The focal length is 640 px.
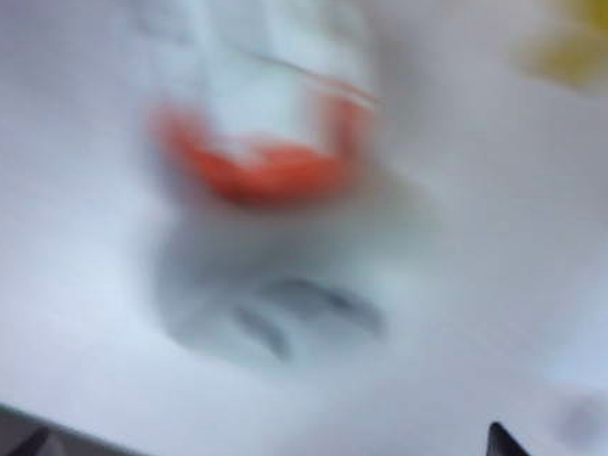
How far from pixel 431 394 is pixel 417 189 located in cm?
7.4

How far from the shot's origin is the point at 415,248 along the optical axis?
15.2 cm

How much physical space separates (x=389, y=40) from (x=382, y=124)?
0.060 ft

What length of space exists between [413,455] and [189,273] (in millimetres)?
103

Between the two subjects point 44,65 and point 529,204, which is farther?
point 529,204

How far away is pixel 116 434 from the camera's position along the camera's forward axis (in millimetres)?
179

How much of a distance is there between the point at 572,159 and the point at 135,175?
0.095m

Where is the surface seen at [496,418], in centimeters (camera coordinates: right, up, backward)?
(5.9, -5.8, -19.9)

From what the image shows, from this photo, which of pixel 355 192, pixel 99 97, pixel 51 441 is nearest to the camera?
pixel 51 441

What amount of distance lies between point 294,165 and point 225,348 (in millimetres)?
73

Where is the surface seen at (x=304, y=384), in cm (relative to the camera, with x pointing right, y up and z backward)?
(0.0, -4.2, -17.7)

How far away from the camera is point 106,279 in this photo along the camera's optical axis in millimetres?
145

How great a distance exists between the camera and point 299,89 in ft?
0.330

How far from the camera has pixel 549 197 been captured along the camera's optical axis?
0.485 ft

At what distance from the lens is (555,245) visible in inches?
6.21

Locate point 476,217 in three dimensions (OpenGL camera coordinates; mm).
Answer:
(40, 2, -148)

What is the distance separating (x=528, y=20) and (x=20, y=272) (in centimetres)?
11.7

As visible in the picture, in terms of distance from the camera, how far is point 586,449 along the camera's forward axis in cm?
21.7

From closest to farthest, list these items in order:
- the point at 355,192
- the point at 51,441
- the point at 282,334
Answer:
the point at 51,441 < the point at 355,192 < the point at 282,334

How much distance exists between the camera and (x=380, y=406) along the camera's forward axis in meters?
0.187

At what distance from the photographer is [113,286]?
147mm

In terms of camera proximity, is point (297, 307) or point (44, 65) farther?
point (297, 307)

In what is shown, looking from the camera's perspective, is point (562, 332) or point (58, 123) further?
point (562, 332)
